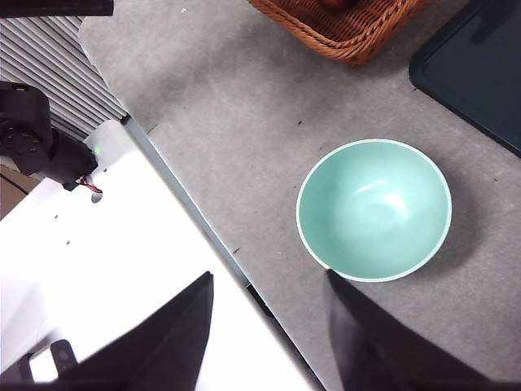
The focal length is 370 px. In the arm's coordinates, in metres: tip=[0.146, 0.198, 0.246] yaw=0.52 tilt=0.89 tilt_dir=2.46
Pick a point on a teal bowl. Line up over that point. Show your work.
Teal bowl: at (375, 207)
Going straight down, the gripper lands at: (375, 335)
Gap right in the picture ≈ 0.015 m
Gap up in the picture ≈ 0.110 m
Picture right, in the arm's axes = (cos(yaw), sin(yaw)) = (cos(0.52), sin(0.52)) = (0.868, 0.497)
Picture up, in the arm's axes = (-sin(yaw), cos(yaw)) = (-0.497, 0.868)
Move = gap right × picture right + gap up × picture up = 0.015 × (0.868, 0.497) + 0.110 × (-0.497, 0.868) = (-0.042, 0.103) m
Target = tip + move = (0.146, 0.198) + (-0.042, 0.103) = (0.104, 0.301) m
Length of the move = √((-0.042)² + 0.103²) = 0.111 m
Already lined up (within 0.02 m)? 0.111 ≥ 0.02, so no
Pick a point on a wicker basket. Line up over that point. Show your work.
Wicker basket: at (356, 24)
Going straight down, the gripper lands at: (375, 335)
Gap right in the picture ≈ 0.022 m, ignoring height (the point only appears left of the landing spot because of the viewpoint)
Gap up in the picture ≈ 0.328 m
Picture right, in the arm's axes = (cos(yaw), sin(yaw)) = (cos(0.52), sin(0.52)) = (0.868, 0.497)
Picture up, in the arm's axes = (-sin(yaw), cos(yaw)) = (-0.497, 0.868)
Move = gap right × picture right + gap up × picture up = 0.022 × (0.868, 0.497) + 0.328 × (-0.497, 0.868) = (-0.144, 0.296) m
Target = tip + move = (0.146, 0.198) + (-0.144, 0.296) = (0.002, 0.494) m
Length of the move = √((-0.144)² + 0.296²) = 0.329 m
Already lined up (within 0.02 m)? 0.329 ≥ 0.02, so no
